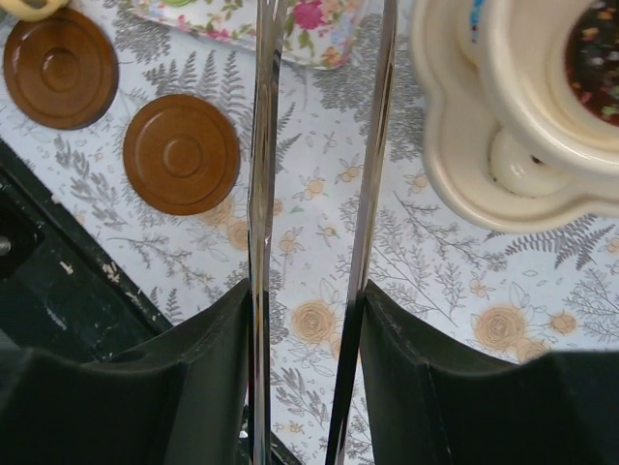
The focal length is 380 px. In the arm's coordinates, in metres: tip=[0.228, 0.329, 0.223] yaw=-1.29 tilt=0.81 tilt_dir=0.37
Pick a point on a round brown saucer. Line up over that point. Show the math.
Round brown saucer: at (181, 154)
Spot straight below the gripper: (331, 241)
Gap right in the image ≈ -0.138 m
Gap up in the image ≈ 0.081 m
Image right, in the arm's axes = (cos(yaw), sin(yaw)) = (cos(-1.29), sin(-1.29)) = (0.277, -0.961)
Image up, in the arm's axes = (-sin(yaw), cos(yaw)) = (0.961, 0.277)
Move = gap right * image right + gap up * image up = -0.138 * (0.277, -0.961) + 0.081 * (0.961, 0.277) = (0.040, 0.155) m
Goal = tip + move = (0.228, 0.329) + (0.040, 0.155) = (0.268, 0.484) m
Distance to move = sqrt(0.040^2 + 0.155^2) = 0.160 m
Already lined up (within 0.02 m)? 0.160 >= 0.02, so no
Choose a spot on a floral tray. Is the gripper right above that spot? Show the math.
Floral tray: at (321, 26)
Spot straight below the gripper: (331, 241)
Gap right in the image ≈ -0.009 m
Gap up in the image ≈ 0.190 m
Image right, in the arm's axes = (cos(yaw), sin(yaw)) = (cos(-1.29), sin(-1.29)) = (0.277, -0.961)
Image up, in the arm's axes = (-sin(yaw), cos(yaw)) = (0.961, 0.277)
Move = gap right * image right + gap up * image up = -0.009 * (0.277, -0.961) + 0.190 * (0.961, 0.277) = (0.180, 0.061) m
Goal = tip + move = (0.228, 0.329) + (0.180, 0.061) = (0.408, 0.390) m
Distance to move = sqrt(0.180^2 + 0.061^2) = 0.190 m
Lined up (within 0.02 m)? 0.190 >= 0.02, so no
